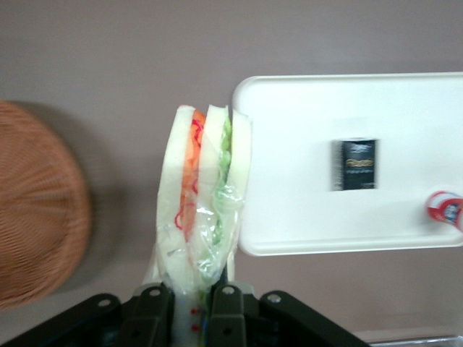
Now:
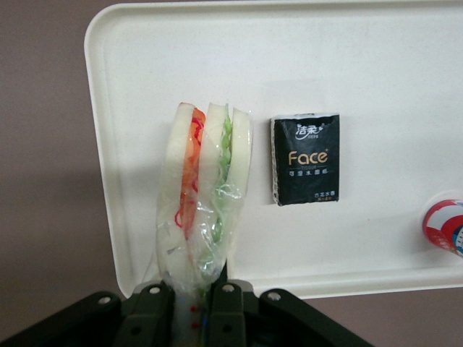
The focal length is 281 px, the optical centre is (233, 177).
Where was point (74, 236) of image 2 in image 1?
hidden
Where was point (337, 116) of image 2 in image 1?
[376, 139]
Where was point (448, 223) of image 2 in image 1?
[441, 204]
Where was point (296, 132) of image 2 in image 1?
[351, 148]
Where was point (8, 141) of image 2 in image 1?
hidden
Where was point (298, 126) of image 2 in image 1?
[352, 144]
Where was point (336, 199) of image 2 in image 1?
[373, 188]
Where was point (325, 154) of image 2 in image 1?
[368, 161]
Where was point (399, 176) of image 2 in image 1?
[411, 175]
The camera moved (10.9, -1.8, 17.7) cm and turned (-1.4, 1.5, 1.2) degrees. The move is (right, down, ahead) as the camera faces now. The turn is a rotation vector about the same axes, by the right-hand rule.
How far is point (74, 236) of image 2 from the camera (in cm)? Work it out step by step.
Same point in image 1: hidden, so can't triangulate
Depth by eye ≈ 26.5 cm
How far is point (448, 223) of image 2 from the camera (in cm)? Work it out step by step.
Same point in image 1: (441, 204)
Lens distortion: small
With the camera's turn undone = (441, 204) rotated by (1.4, -1.5, -1.2) degrees = (430, 192)
Disparity in y = 192 - 223 = -31 px
Pixels from centre = 192 - 177 = 15 px
Depth = (focal length * move down - pixels from centre * move ahead) / disparity = (281 * (-1.8) - 15 * 17.7) / (-31) = (-505.8 - 265.5) / (-31) = -771.3 / (-31) = 24.9 cm
